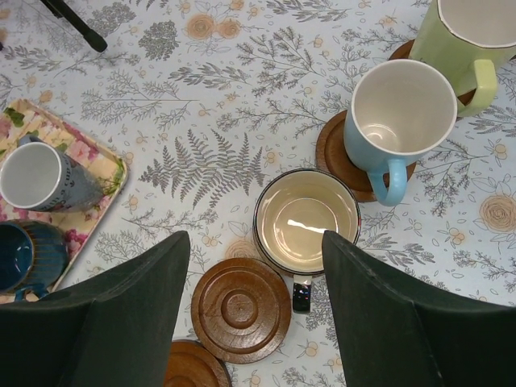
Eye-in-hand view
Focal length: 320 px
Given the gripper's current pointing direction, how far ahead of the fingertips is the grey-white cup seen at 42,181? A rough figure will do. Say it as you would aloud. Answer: One hundred fifty-two millimetres.
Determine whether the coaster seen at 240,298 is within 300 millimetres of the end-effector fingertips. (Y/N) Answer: Y.
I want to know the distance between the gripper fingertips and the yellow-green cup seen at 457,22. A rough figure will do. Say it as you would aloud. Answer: Two hundred seventy-seven millimetres.
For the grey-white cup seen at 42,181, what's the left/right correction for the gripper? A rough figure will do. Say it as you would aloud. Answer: Two hundred thirty-seven millimetres to the left.
